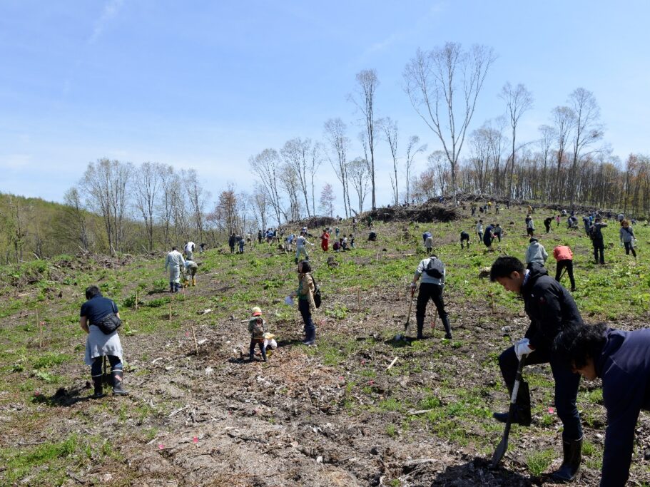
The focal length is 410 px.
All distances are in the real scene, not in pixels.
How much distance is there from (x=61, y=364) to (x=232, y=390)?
4.96 meters

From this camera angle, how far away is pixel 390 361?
7.93 meters

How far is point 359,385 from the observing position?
7006 mm

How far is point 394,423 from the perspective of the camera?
5668mm

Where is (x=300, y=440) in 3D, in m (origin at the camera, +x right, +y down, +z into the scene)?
(-0.33, 2.59, 5.45)

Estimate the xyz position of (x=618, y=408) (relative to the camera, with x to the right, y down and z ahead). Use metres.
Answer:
(1.72, 0.97, 2.49)

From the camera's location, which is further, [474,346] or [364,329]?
[364,329]

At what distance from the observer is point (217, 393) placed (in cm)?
723

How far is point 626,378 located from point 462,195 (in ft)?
177

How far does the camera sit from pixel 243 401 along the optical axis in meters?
6.87

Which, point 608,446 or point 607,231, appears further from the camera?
point 607,231

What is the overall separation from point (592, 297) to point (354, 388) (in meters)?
8.17

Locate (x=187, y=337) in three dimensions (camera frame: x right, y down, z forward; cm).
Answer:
(-371, 254, 1106)

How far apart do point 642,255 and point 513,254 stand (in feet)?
17.0

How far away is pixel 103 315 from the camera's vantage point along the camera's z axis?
716 centimetres

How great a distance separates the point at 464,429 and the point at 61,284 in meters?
23.6

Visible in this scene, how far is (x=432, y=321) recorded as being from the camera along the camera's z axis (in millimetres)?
10310

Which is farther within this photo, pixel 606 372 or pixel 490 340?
pixel 490 340

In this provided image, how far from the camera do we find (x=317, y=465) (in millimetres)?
4823

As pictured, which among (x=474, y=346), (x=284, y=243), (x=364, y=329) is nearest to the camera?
(x=474, y=346)

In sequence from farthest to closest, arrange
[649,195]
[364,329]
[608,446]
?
[649,195]
[364,329]
[608,446]

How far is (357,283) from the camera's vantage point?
16259 millimetres

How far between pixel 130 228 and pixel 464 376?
240ft
